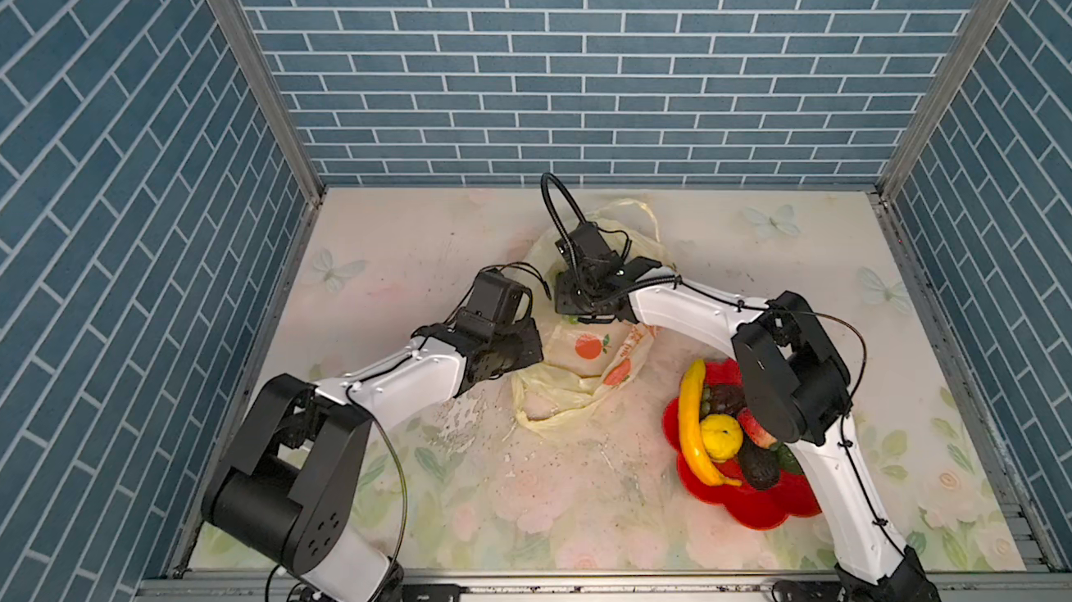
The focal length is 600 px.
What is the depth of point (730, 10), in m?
0.97
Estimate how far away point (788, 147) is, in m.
1.20
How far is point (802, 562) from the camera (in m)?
0.80
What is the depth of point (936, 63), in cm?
105.8
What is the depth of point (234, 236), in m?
0.99
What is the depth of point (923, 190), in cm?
116.9
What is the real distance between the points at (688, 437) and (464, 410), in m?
0.34
